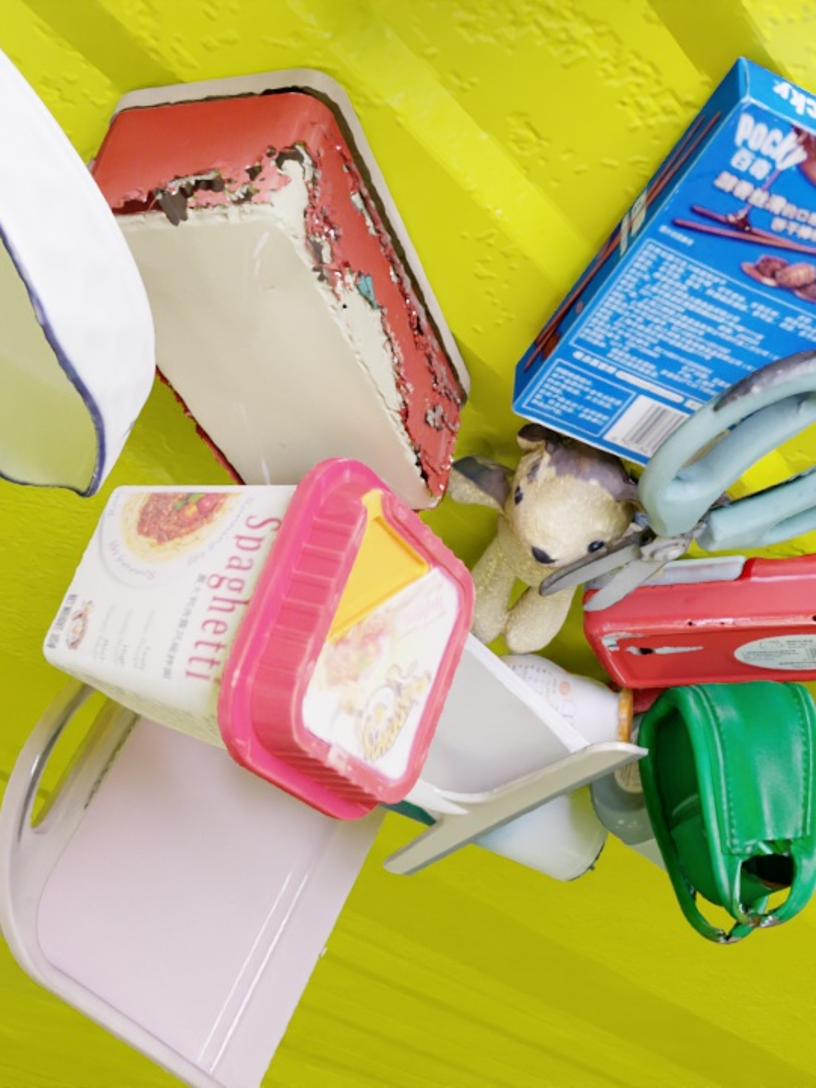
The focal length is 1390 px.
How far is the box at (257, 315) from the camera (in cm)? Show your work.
Opposite edges: (226, 78), (416, 508)
Physical size ≈ 16.7 cm
Size in pixels = √((416 - 226)² + (508 - 78)²) = 470 px
Distance from the camera = focal length · physical size / size in pixels = 1390 · 16.7 / 470 = 49.4 cm
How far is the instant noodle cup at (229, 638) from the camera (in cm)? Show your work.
Opposite edges: (101, 515), (446, 700)
Physical size ≈ 14.9 cm
Size in pixels = √((446 - 101)² + (700 - 515)²) = 391 px
Distance from the camera = focal length · physical size / size in pixels = 1390 · 14.9 / 391 = 53.0 cm
